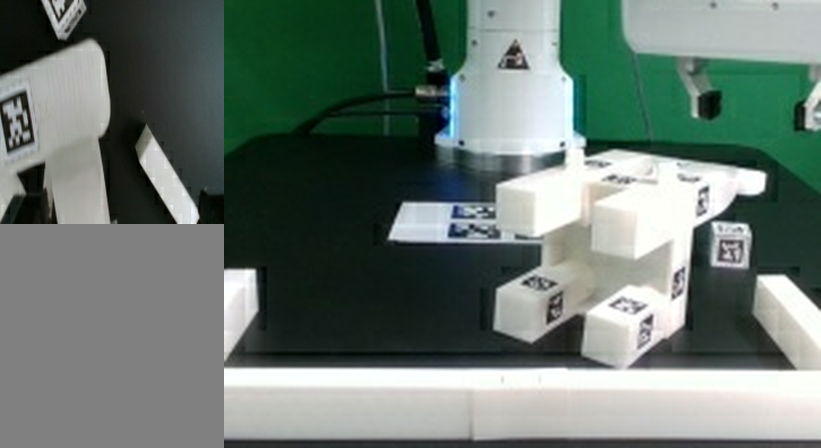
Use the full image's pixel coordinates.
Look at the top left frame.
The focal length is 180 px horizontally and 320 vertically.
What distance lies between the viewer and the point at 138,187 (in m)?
0.22

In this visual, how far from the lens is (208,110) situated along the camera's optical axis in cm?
21.5

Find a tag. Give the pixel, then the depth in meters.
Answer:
[17, 122], 0.121 meters

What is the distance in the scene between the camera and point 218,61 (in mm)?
209

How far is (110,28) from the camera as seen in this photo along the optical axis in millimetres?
202

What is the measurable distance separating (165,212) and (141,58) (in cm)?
11.3

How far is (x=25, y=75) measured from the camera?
0.389ft

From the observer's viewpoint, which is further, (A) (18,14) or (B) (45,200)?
(A) (18,14)

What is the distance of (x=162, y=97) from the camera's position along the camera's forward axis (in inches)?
8.34

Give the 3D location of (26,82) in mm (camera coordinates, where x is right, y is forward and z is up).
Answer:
(-57, 119, 11)

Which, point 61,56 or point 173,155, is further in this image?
point 173,155

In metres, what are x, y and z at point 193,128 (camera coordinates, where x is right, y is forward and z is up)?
(0.099, 0.217, -0.011)

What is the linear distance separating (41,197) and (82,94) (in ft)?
0.17

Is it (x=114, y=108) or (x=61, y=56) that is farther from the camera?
(x=114, y=108)

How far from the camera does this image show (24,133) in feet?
0.40

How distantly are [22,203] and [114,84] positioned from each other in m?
0.14

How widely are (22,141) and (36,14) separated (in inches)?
4.26

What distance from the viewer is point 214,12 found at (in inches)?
8.00
